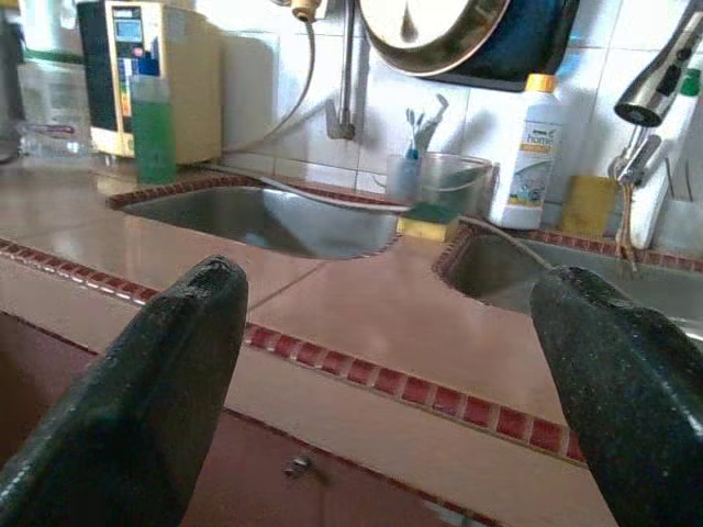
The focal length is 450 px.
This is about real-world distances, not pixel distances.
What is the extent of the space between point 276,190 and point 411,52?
1.134 feet

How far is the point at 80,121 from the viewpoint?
0.924 metres

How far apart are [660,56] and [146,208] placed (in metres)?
0.692

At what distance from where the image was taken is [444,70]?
2.279 ft

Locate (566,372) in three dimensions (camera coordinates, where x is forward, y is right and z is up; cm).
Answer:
(8.8, 4.3, -2.3)

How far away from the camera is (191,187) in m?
0.782

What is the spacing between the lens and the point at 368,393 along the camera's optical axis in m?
0.285

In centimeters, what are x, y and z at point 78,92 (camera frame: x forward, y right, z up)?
(90.9, -56.0, 34.1)

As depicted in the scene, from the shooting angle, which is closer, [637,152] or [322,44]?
[637,152]

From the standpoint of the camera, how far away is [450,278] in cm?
49.4

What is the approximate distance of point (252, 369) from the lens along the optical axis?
12.76 inches

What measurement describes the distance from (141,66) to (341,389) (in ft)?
2.119

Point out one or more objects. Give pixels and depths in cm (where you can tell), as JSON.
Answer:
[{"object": "white bottle", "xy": [525, 153], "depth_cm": 64.3}, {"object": "clear container", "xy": [446, 183]}, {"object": "pan", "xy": [439, 26], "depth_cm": 65.0}]

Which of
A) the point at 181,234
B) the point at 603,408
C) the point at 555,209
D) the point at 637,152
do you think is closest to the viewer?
the point at 603,408

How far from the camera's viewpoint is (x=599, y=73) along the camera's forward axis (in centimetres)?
66.0

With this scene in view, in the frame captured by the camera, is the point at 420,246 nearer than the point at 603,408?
No

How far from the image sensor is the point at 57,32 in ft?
2.859

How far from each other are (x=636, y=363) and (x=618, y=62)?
2.436 feet
